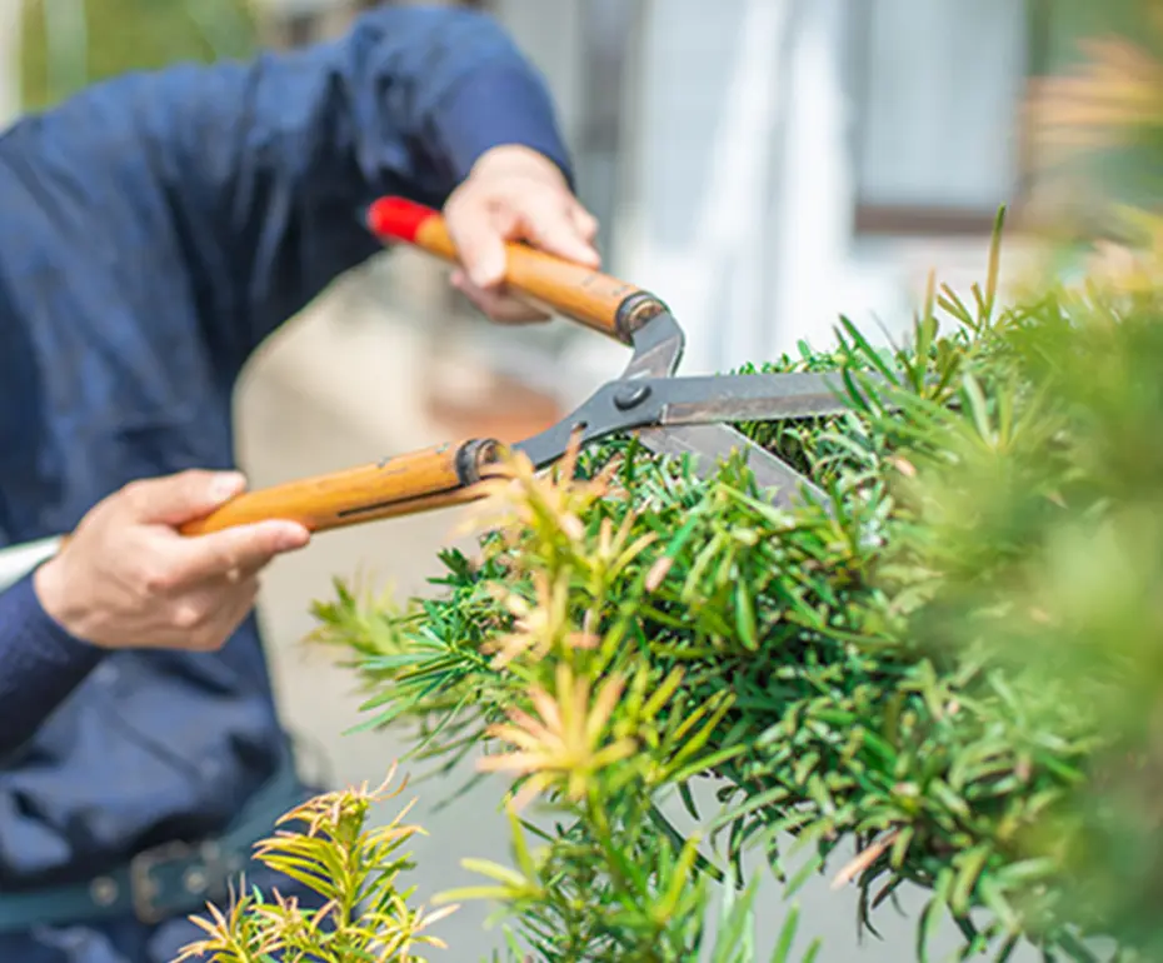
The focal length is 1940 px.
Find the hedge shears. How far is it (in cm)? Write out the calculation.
Pixel: (593, 422)
Edge pixels: (188, 527), (838, 377)
Span in pixels = √((838 - 188)² + (527 - 377)²) = 667 px
Actual span ≈ 32.2 cm
Depth = focal length · actual span / span in pixels = 1940 · 32.2 / 667 = 93.7 cm
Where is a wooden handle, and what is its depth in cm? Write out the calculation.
Pixel: (364, 490)
Edge pixels: (181, 528), (497, 463)
Span in pixels = √((497 - 181)² + (528 - 463)²) = 323 px
Actual span ≈ 16.1 cm
Depth = focal length · actual span / span in pixels = 1940 · 16.1 / 323 = 96.7 cm
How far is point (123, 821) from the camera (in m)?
1.349
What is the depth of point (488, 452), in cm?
90.3
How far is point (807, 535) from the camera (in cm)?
73.2
